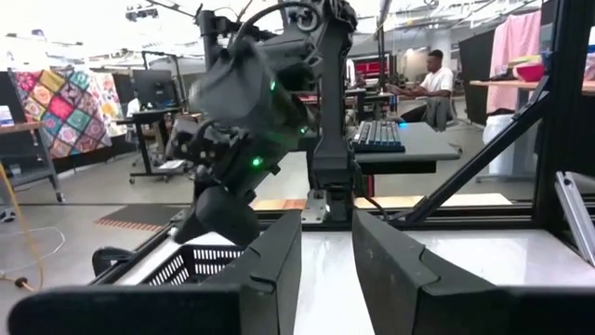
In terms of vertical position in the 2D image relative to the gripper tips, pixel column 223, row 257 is further down.
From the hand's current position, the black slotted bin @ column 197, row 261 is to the left.
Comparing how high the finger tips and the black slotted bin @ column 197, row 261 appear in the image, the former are higher.
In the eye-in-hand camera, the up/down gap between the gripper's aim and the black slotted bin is 244 millimeters down.
